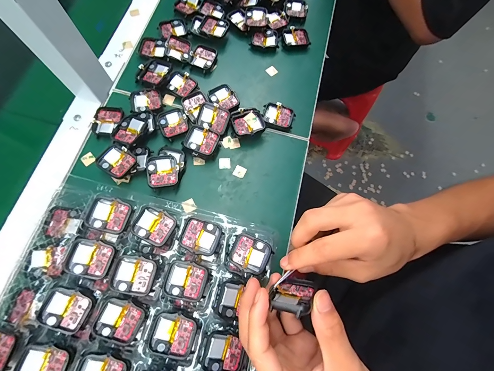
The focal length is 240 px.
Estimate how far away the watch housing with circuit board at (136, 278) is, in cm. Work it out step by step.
Edge pixels: (115, 270), (152, 282)
Real size ≈ 4.3 cm
Apparent size = √((152 - 115)² + (282 - 270)²) = 39 px
Depth = focal length · real size / apparent size = 240 · 4.3 / 39 = 26.5 cm
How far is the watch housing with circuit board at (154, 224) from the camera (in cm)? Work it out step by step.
Edge pixels: (138, 216), (170, 235)
Real size ≈ 4.3 cm
Apparent size = √((170 - 138)² + (235 - 216)²) = 37 px
Depth = focal length · real size / apparent size = 240 · 4.3 / 37 = 27.9 cm
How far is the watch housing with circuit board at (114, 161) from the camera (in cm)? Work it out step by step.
Edge pixels: (104, 150), (130, 172)
Real size ≈ 4.2 cm
Apparent size = √((130 - 104)² + (172 - 150)²) = 34 px
Depth = focal length · real size / apparent size = 240 · 4.2 / 34 = 29.6 cm
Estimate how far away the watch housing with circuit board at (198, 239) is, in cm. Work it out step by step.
Edge pixels: (182, 231), (218, 244)
Real size ≈ 4.3 cm
Apparent size = √((218 - 182)² + (244 - 231)²) = 38 px
Depth = focal length · real size / apparent size = 240 · 4.3 / 38 = 27.2 cm
